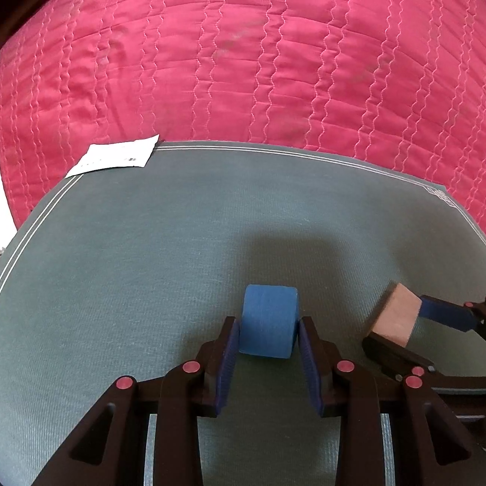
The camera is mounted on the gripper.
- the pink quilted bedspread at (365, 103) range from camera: 31.8 cm.
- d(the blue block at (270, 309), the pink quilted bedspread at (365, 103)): 40.8 cm.
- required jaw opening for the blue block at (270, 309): 2.9 cm.
